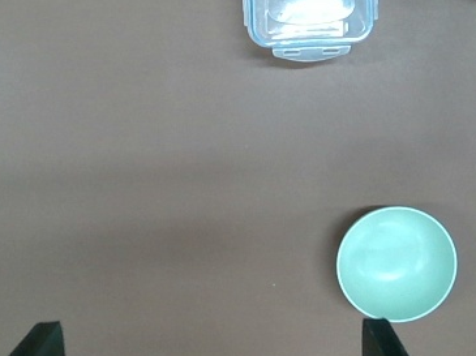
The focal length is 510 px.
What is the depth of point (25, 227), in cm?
63.5
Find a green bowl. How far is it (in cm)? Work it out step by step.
Position in the image: (395, 260)
Edge pixels: (338, 252), (456, 275)
Size in pixels = √((456 - 338)² + (275 - 252)²) = 120 px
Real size ≈ 13.4 cm
Distance = focal length × real size / size in pixels = 510 × 13.4 / 120 = 57.0 cm
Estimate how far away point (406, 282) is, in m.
0.607
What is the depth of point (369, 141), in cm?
60.8
